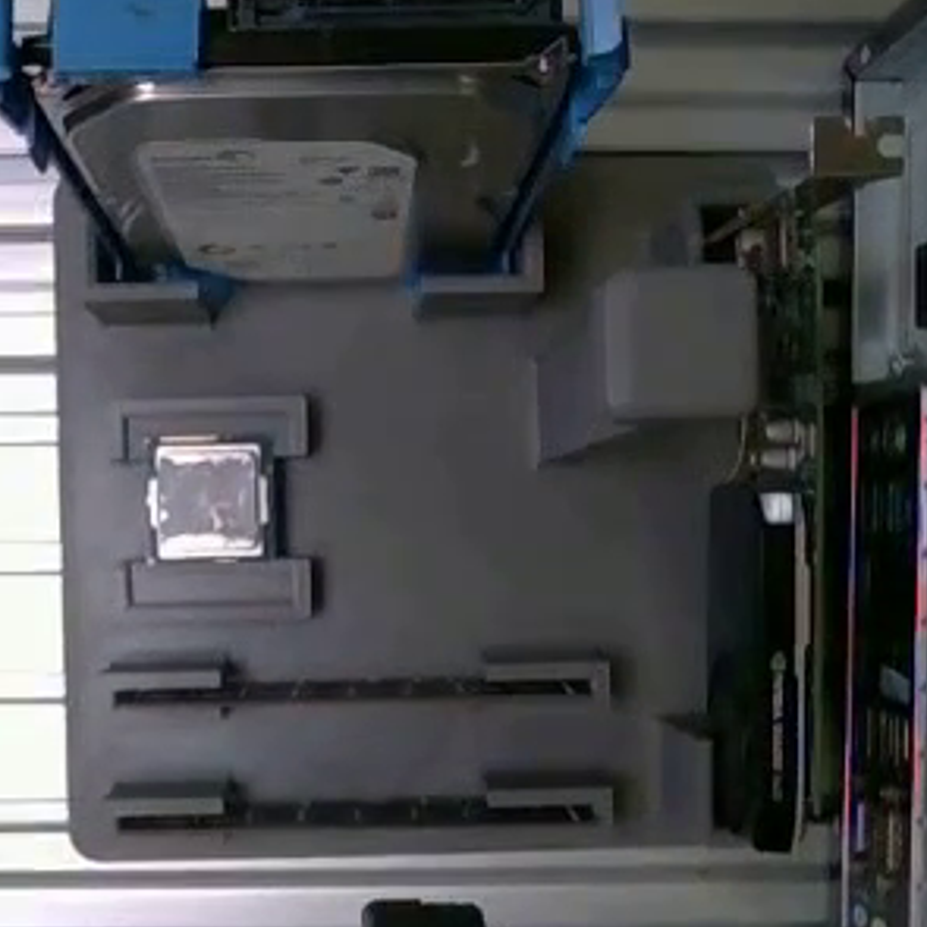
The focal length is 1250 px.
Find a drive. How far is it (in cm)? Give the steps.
Position in the image: (290, 164)
Edge pixels: (23, 133), (579, 133)
Apparent span = 579 − 23 = 556 px
Real span ≈ 11.1 cm
Depth = focal length × real span ÷ apparent span = 1250 × 11.1 ÷ 556 = 25.0 cm
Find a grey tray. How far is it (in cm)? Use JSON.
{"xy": [400, 576], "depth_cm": 36.8}
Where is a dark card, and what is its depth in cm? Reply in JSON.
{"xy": [765, 702], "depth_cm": 30.1}
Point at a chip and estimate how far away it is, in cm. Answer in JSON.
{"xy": [208, 498], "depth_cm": 35.7}
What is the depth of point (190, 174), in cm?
26.8
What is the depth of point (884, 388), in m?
0.35
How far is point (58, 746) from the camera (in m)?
0.38
